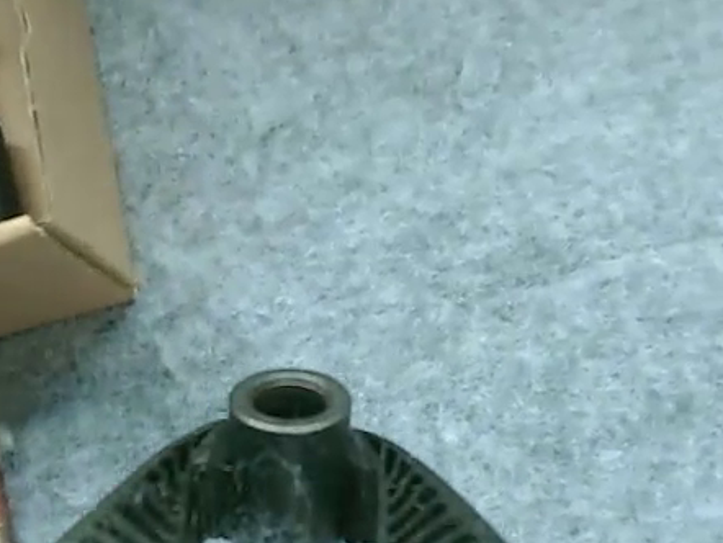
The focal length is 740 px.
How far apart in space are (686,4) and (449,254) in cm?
9.4

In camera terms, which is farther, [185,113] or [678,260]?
[185,113]

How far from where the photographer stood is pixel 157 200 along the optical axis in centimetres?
20.3

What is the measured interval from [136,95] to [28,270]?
0.07 m

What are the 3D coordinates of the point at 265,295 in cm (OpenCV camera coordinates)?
(-2.5, 0.6, 19.2)

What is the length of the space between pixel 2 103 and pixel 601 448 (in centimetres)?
18.9

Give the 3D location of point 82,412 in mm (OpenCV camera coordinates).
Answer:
(-72, 37, 187)

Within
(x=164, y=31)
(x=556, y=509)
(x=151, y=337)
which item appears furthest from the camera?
(x=164, y=31)

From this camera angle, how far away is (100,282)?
0.18m

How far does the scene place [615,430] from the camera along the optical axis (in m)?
0.17

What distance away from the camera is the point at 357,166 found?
0.655 ft

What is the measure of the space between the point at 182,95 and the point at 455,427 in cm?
12.0

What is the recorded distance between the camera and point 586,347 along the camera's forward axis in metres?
0.18

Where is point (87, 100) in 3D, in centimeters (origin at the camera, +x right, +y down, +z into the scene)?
(-7.3, -4.5, 19.6)

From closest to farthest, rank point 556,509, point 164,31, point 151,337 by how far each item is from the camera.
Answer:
1. point 556,509
2. point 151,337
3. point 164,31

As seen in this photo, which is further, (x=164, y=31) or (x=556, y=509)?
(x=164, y=31)

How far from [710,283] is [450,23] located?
0.10 metres

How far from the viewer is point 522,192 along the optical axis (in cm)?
19.3

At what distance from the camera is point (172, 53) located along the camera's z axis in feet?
0.71

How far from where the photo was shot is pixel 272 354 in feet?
0.61

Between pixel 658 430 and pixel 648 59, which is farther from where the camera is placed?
pixel 648 59

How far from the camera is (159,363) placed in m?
0.19
